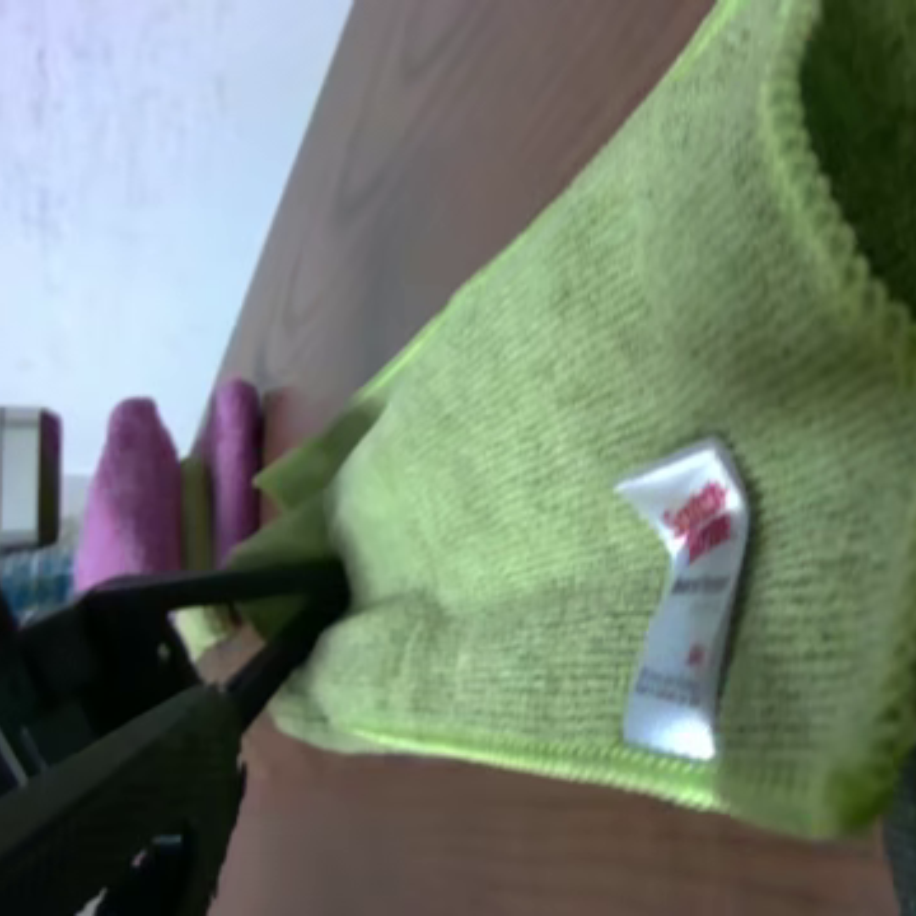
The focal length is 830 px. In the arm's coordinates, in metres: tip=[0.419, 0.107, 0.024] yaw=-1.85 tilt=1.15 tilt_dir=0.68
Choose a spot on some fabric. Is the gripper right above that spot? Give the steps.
Fabric: at (784, 283)
Going straight down, the gripper lands at: (671, 742)
Gap right in the picture ≈ 0.025 m
Gap up in the picture ≈ 0.052 m
Picture right, in the arm's axes = (cos(yaw), sin(yaw)) = (cos(-1.85), sin(-1.85)) = (-0.276, -0.961)
Picture up, in the arm's axes = (-sin(yaw), cos(yaw)) = (0.961, -0.276)
Move = gap right · picture right + gap up · picture up = 0.025 · (-0.276, -0.961) + 0.052 · (0.961, -0.276) = (0.043, -0.038) m
New position = tip + move = (0.419, 0.107) + (0.043, -0.038) = (0.462, 0.069) m
Length of the move = √(0.043² + (-0.038)²) = 0.057 m
Lined up (within 0.02 m)? 0.057 ≥ 0.02, so no
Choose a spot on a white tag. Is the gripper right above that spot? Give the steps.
White tag: at (688, 497)
Going straight down, the gripper lands at: (671, 742)
Gap right in the picture ≈ -0.002 m
Gap up in the picture ≈ 0.031 m
Picture right, in the arm's axes = (cos(yaw), sin(yaw)) = (cos(-1.85), sin(-1.85)) = (-0.276, -0.961)
Picture up, in the arm's axes = (-sin(yaw), cos(yaw)) = (0.961, -0.276)
Move = gap right · picture right + gap up · picture up = -0.002 · (-0.276, -0.961) + 0.031 · (0.961, -0.276) = (0.030, -0.007) m
New position = tip + move = (0.419, 0.107) + (0.030, -0.007) = (0.449, 0.100) m
Length of the move = √(0.030² + (-0.007)²) = 0.031 m
Lined up (within 0.02 m)? 0.031 ≥ 0.02, so no
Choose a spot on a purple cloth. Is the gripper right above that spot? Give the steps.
Purple cloth: at (128, 545)
Going straight down, the gripper lands at: (671, 742)
Gap right in the picture ≈ -0.437 m
Gap up in the picture ≈ 0.027 m
Picture right, in the arm's axes = (cos(yaw), sin(yaw)) = (cos(-1.85), sin(-1.85)) = (-0.276, -0.961)
Picture up, in the arm's axes = (-sin(yaw), cos(yaw)) = (0.961, -0.276)
Move = gap right · picture right + gap up · picture up = -0.437 · (-0.276, -0.961) + 0.027 · (0.961, -0.276) = (0.147, 0.413) m
New position = tip + move = (0.419, 0.107) + (0.147, 0.413) = (0.566, 0.520) m
Length of the move = √(0.147² + 0.413²) = 0.438 m
Lined up (within 0.02 m)? 0.438 ≥ 0.02, so no
